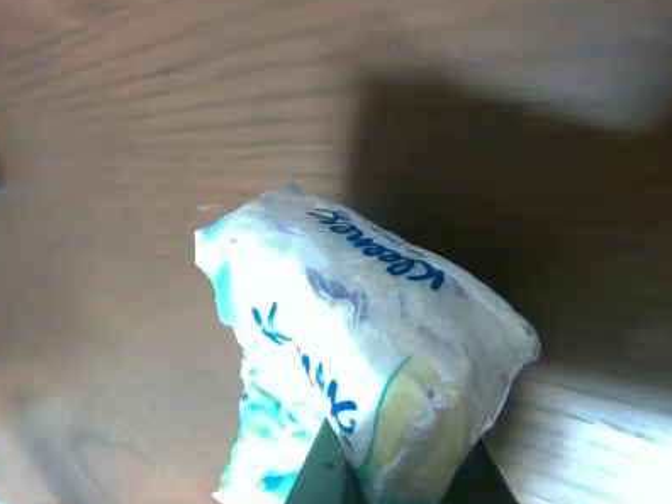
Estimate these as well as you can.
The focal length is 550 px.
The spot at (x=637, y=252) sits 7.7 centimetres from the camera.
The spot at (x=146, y=201) sits 17.1 centimetres from the camera.
The spot at (x=569, y=341) sits 8.9 centimetres from the camera.
